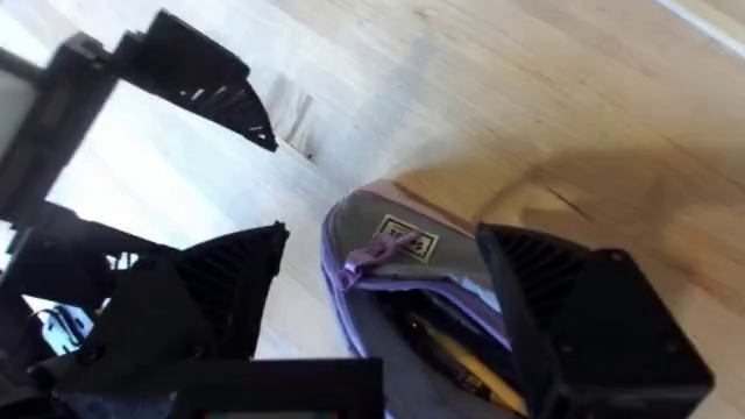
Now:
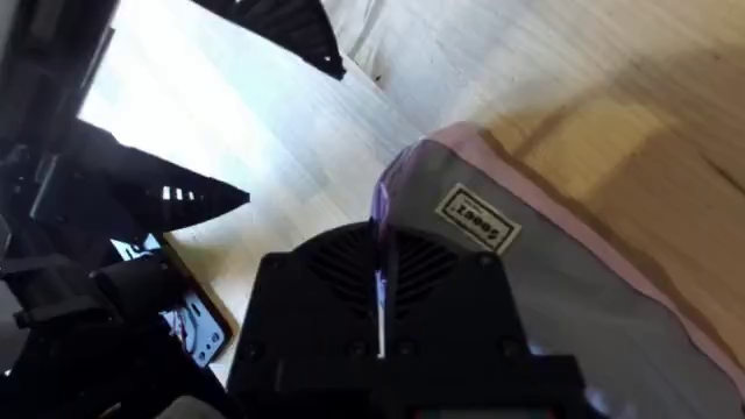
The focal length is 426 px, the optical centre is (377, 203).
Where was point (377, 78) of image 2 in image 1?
[309, 156]
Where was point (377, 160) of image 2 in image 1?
[314, 221]
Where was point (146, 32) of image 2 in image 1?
[101, 135]
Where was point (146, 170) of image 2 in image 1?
[119, 233]
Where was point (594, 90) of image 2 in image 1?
[468, 150]
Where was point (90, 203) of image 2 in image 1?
[69, 261]
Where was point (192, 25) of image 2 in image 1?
[146, 126]
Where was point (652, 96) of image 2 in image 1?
[506, 150]
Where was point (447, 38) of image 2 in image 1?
[361, 122]
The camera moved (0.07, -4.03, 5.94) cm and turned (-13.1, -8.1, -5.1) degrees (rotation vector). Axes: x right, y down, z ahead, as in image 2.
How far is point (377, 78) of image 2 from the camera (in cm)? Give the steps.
Same point in image 1: (309, 156)
Lens distortion: small
Corrected for the turn = (309, 156) rotated by (13.1, 8.1, 5.1) degrees = (377, 51)
Parallax in y = 51 - 78 = -27 px
Pixels from centre = 51 - 203 = -152 px
Depth = (focal length * move down - pixels from centre * move ahead) / parallax = (426 * (-4.03) - (-152) * 5.94) / (-27) = (-1716.78 - (-902.88)) / (-27) = -813.9 / (-27) = 30.1 cm
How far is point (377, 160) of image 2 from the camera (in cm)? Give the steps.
Same point in image 1: (314, 221)
Lens distortion: small
Corrected for the turn = (314, 221) rotated by (13.1, 8.1, 5.1) degrees = (377, 120)
Parallax in y = 120 - 160 = -40 px
Pixels from centre = 120 - 203 = -83 px
Depth = (focal length * move down - pixels from centre * move ahead) / parallax = (426 * (-4.03) - (-83) * 5.94) / (-40) = (-1716.78 - (-493.02)) / (-40) = -1223.76 / (-40) = 30.6 cm
